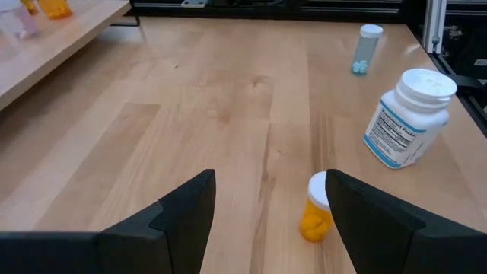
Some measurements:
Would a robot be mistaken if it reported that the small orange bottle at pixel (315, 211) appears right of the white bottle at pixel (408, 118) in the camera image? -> yes
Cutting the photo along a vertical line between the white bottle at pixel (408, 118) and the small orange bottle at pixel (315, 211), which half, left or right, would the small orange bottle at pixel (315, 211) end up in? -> left
